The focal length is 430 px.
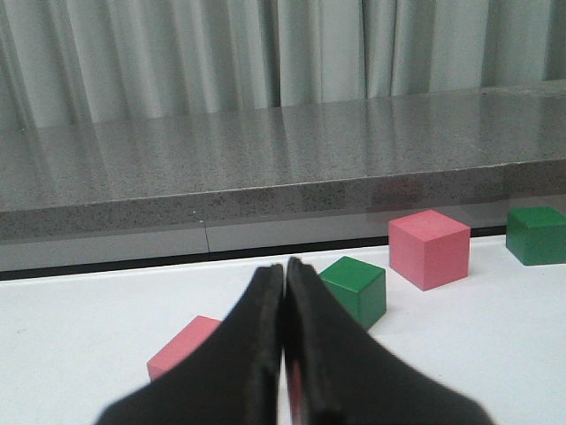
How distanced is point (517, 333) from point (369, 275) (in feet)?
0.453

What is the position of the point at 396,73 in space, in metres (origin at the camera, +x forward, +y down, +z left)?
(1.078, -0.296, -0.278)

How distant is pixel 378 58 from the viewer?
3.482ft

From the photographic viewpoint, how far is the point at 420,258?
0.454m

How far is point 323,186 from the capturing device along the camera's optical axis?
0.528 m

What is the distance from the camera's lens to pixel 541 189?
0.536m

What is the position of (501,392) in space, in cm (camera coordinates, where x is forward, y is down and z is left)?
(33.5, 15.1, -16.6)

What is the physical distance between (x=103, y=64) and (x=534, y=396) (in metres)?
1.083

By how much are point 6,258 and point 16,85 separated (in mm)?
703

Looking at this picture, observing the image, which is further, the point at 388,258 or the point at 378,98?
the point at 378,98

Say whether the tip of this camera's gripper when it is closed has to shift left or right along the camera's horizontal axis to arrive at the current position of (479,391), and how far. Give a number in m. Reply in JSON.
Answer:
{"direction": "right", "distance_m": 0.151}

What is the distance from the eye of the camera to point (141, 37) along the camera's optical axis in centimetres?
102.8

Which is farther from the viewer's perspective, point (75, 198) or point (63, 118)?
point (63, 118)

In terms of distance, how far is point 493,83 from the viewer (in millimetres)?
1137

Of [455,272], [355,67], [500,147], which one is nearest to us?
[455,272]

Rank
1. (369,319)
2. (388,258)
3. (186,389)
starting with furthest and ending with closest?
(388,258)
(369,319)
(186,389)

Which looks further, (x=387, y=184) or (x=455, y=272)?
(x=387, y=184)

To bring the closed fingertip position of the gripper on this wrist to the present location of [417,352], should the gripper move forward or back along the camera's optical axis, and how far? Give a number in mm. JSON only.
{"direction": "forward", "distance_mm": 265}

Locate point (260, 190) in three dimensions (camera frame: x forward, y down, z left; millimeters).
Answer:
(529, -4, 28)

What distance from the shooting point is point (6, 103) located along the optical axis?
3.589 ft

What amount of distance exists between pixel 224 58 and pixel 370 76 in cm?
36.2

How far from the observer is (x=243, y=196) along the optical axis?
0.531 m

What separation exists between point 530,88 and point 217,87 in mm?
732

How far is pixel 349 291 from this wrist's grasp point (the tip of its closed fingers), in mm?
287

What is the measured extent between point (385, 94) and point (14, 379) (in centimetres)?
95.9

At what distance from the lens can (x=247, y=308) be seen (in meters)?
0.088

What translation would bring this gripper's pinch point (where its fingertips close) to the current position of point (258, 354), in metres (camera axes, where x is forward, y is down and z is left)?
(-0.046, -0.007, 0.004)
